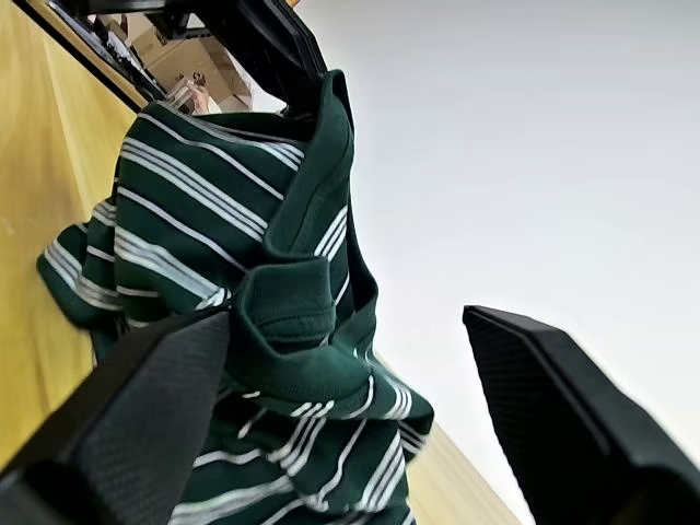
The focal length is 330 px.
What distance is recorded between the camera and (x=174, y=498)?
0.228 ft

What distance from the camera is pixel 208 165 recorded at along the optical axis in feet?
0.445

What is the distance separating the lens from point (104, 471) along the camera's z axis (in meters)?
0.051

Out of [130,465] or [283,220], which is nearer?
[130,465]

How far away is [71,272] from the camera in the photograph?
0.523ft

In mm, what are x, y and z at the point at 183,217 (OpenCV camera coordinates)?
(-67, -26, 132)

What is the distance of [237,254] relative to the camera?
133mm

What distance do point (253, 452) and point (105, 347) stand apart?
3.40 inches

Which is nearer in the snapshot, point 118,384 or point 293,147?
point 118,384

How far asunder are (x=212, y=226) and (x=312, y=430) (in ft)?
0.316

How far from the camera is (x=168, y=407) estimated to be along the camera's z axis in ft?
0.221

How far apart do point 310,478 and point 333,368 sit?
2.23 inches

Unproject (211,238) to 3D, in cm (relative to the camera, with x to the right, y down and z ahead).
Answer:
(-5.6, -1.7, 13.2)

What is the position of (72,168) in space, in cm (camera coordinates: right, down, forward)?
(-24.3, -10.0, 28.9)

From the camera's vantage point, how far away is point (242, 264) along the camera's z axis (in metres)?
0.133

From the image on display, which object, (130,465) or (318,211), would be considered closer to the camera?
(130,465)

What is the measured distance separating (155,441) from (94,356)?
4.61 inches

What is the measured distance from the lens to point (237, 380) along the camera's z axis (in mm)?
112

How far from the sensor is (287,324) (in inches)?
4.73

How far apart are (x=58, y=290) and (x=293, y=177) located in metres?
0.125

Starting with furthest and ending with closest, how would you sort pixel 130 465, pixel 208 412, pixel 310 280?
pixel 310 280 → pixel 208 412 → pixel 130 465

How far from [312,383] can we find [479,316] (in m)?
0.063

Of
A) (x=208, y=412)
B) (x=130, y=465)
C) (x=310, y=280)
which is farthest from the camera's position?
(x=310, y=280)
